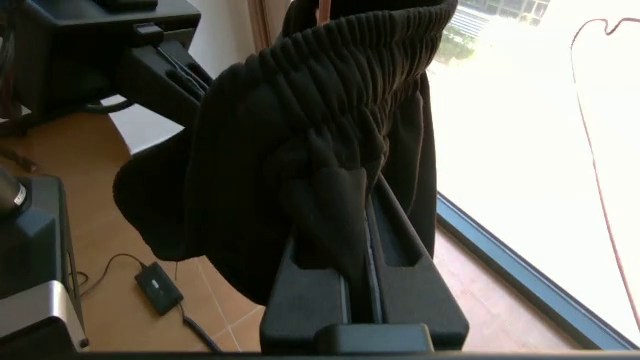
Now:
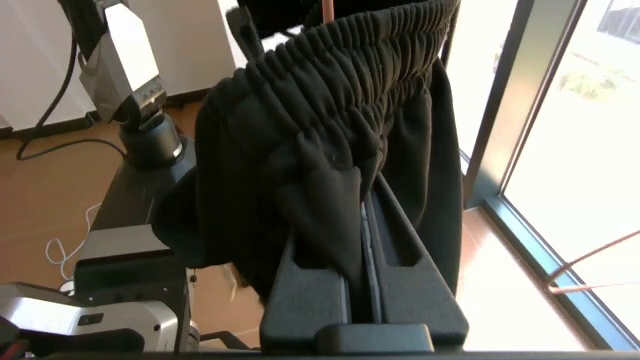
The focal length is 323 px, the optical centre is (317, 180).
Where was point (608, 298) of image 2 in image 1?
[481, 217]
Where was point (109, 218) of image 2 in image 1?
out of view
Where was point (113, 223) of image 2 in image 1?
out of view
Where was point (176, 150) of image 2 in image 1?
[17, 197]
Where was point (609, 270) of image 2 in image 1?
[477, 195]
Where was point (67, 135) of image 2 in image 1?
out of view
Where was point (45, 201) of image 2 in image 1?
out of view
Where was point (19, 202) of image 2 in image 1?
out of view
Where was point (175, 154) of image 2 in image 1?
[17, 202]
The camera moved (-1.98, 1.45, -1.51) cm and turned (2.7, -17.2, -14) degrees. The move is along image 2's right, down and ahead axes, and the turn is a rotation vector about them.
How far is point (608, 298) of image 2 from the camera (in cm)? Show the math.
In image 1: (481, 217)
Lens distortion: small
Corrected for the turn = (481, 217) rotated by (-2.7, 17.2, 14) degrees = (611, 305)
Parallax in y = 305 − 298 = 7 px, too small to triangulate
Depth ≈ 108.8 cm
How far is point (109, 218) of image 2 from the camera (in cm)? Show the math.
In image 1: out of view, so can't triangulate
Depth ≈ 47.8 cm
